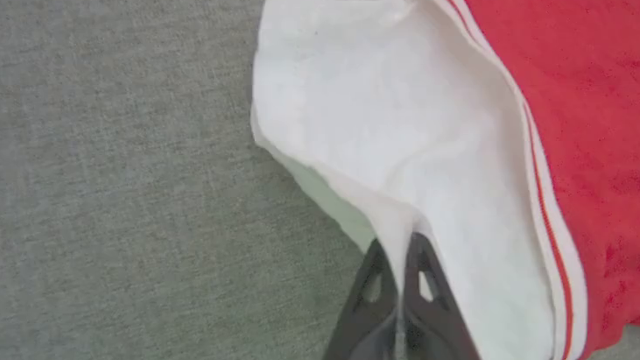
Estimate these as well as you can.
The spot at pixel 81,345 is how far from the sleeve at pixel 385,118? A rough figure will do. roughly 12 cm
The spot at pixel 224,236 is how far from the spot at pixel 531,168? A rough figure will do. roughly 11 cm
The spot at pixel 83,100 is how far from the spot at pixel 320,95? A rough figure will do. roughly 7 cm
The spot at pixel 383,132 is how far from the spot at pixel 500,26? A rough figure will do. roughly 6 cm
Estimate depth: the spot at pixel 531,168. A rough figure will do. I'd estimate 14 cm.
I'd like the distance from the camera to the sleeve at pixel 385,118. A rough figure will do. Estimated at 15 cm.
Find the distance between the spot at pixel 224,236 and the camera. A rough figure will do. About 14 cm from the camera.
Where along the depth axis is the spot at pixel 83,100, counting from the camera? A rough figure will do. Approximately 15 cm.
